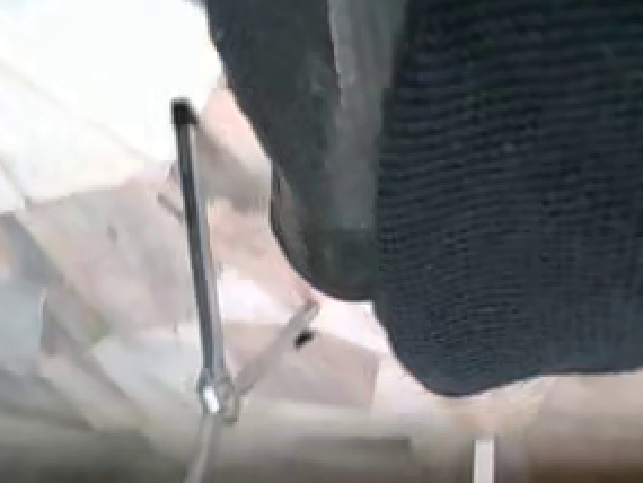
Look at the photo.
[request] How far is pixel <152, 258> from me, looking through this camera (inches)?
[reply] 58.4 in
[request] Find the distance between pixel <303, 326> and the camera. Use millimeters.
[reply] 1465 mm
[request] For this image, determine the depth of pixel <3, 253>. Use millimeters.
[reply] 1535 mm
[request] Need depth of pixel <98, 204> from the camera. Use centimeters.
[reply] 140.4 cm
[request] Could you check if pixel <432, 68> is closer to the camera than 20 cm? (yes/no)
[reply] yes
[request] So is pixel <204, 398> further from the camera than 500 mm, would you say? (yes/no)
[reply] yes
